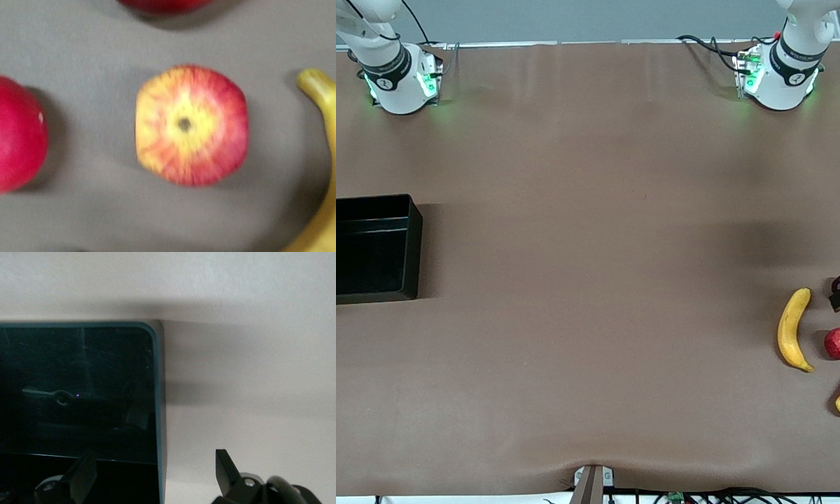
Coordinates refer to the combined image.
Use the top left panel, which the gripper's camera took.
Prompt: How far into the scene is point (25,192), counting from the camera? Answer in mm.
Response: Around 273 millimeters.

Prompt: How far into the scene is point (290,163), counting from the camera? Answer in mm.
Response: Around 261 millimeters.

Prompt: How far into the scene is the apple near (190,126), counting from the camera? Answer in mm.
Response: Around 203 millimeters.

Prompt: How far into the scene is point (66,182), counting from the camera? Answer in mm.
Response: Around 271 millimeters.

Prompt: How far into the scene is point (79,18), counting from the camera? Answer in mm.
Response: Around 274 millimeters.

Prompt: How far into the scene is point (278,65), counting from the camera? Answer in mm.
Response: Around 264 millimeters.

